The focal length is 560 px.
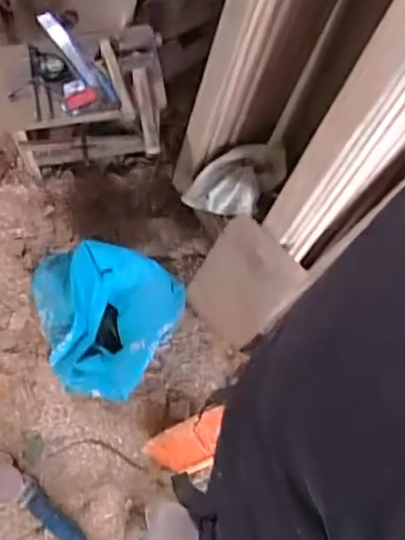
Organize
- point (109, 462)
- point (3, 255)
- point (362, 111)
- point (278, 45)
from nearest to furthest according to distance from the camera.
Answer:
point (362, 111), point (278, 45), point (109, 462), point (3, 255)

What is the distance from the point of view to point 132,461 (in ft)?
4.847

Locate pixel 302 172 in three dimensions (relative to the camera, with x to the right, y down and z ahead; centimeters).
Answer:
(18.8, -18.1, 114.7)

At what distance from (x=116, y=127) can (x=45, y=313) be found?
0.572 metres

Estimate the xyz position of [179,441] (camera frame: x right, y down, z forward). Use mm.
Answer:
(-63, 443, 1396)

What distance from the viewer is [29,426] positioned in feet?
4.963

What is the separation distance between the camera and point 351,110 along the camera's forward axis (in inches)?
39.67

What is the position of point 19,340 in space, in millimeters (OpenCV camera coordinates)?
(-542, 211, 1583)

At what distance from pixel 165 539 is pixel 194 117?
3.475ft

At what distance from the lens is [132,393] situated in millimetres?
1486

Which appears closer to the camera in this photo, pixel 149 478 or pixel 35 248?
pixel 149 478

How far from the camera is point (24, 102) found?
154.5 cm

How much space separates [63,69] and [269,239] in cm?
69.1

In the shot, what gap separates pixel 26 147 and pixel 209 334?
2.416 ft

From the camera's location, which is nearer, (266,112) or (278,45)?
(278,45)

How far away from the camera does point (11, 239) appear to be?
5.535 feet

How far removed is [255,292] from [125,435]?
528mm

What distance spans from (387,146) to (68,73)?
83.7 centimetres

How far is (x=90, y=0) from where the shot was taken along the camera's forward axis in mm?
1638

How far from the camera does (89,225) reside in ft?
5.710

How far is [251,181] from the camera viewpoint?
1.573 metres

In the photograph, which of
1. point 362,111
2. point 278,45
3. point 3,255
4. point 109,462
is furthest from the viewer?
point 3,255
